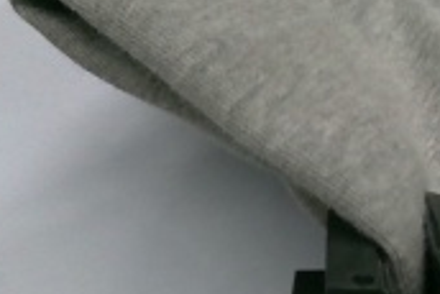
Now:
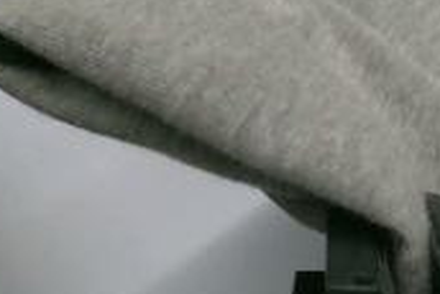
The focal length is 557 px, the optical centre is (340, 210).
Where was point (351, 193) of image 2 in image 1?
moved
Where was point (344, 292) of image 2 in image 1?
on the gripper
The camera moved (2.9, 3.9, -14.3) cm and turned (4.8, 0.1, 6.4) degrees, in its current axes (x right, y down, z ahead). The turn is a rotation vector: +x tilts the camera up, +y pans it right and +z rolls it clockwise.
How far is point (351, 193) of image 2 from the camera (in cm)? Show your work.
Same point in image 1: it moved, so can't triangulate
Depth by eye ≈ 8.0 cm
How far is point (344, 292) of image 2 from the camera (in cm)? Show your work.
Same point in image 1: it moves with the camera, so can't triangulate
Depth by eye ≈ 7.2 cm
